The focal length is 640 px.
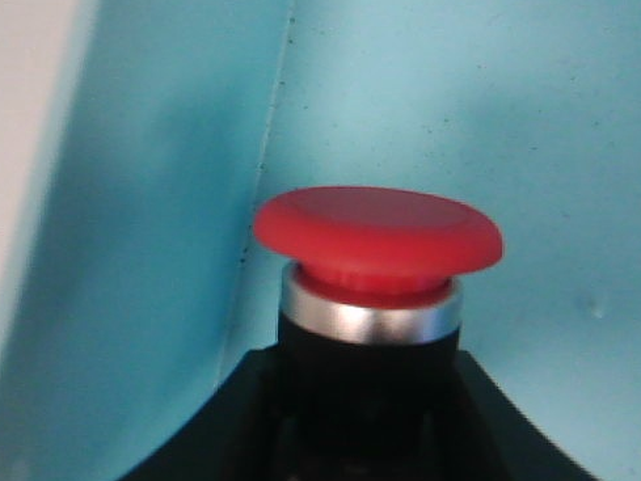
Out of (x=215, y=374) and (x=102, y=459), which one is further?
(x=215, y=374)

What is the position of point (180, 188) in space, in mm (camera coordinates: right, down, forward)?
(-36, -13, 168)

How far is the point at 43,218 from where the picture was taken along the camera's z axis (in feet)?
0.386

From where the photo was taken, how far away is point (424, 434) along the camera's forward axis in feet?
0.276

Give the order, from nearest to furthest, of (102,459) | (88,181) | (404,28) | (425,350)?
(425,350), (88,181), (102,459), (404,28)

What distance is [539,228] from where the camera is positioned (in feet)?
0.666

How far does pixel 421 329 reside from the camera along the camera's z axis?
93 millimetres

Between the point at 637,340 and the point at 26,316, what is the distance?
16.8cm

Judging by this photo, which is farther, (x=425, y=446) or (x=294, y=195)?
(x=294, y=195)

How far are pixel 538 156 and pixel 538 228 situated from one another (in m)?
0.024

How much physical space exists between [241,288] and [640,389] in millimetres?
128

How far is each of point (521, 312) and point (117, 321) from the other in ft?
0.396

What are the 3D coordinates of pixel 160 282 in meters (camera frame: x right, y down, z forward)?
(-0.040, 0.011, 0.165)

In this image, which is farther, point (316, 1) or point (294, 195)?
point (316, 1)

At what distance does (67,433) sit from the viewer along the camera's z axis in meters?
0.134

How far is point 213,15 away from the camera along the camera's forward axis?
0.172 m

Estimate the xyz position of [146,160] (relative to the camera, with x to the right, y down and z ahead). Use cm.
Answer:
(-4.0, -1.8, 15.0)

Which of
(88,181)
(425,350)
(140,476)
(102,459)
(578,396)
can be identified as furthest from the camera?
(578,396)

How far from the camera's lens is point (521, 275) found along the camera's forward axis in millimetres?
202

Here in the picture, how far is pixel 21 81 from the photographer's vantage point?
24.1 centimetres

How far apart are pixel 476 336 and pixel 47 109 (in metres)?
0.169

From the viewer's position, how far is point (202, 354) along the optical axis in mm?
196

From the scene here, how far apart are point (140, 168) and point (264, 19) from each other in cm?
8.2
